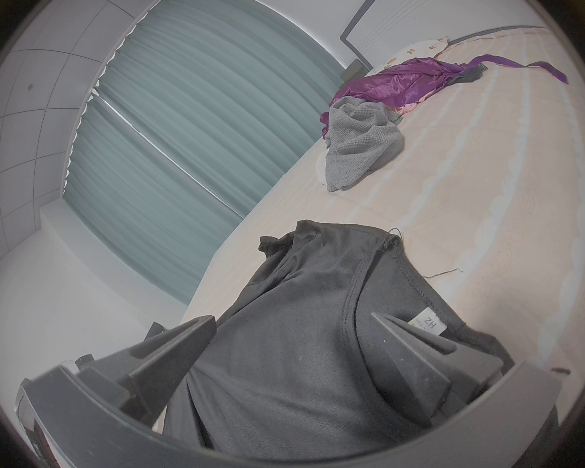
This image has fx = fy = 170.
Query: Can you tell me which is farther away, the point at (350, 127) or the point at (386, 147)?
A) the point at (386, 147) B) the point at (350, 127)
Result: B) the point at (350, 127)
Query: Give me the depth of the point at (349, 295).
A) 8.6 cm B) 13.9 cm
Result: B) 13.9 cm
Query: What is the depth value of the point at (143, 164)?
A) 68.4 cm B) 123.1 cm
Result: B) 123.1 cm
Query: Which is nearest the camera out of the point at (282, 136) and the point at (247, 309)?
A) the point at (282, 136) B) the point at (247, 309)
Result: B) the point at (247, 309)
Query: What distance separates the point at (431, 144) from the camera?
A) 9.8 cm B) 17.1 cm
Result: B) 17.1 cm
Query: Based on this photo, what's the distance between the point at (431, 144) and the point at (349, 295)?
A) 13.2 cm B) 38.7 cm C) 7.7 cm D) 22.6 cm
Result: D) 22.6 cm
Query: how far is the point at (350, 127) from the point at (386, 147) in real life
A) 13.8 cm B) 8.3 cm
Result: B) 8.3 cm
